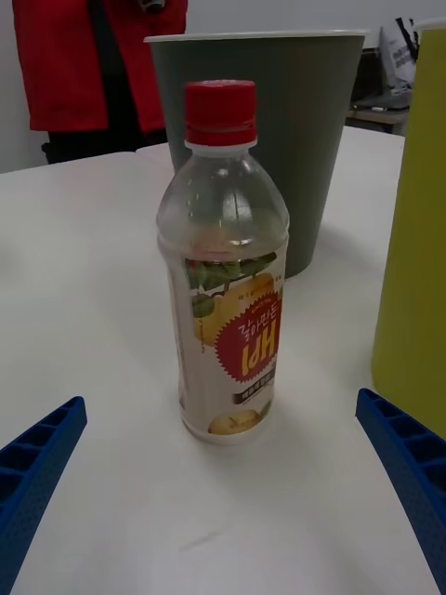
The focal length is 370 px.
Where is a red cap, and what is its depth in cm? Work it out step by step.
Location: (209, 112)
Endpoints: (185, 114), (254, 112)
Size in pixels = sqrt((254 - 185)^2 + (114 - 112)^2) = 69 px
Actual size: about 2.9 cm
Distance from the camera = focal length * actual size / size in pixels = 370 * 2.9 / 69 = 15.6 cm
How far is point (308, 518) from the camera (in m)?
0.207
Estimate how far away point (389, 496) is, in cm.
21.7
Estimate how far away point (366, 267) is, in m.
0.434
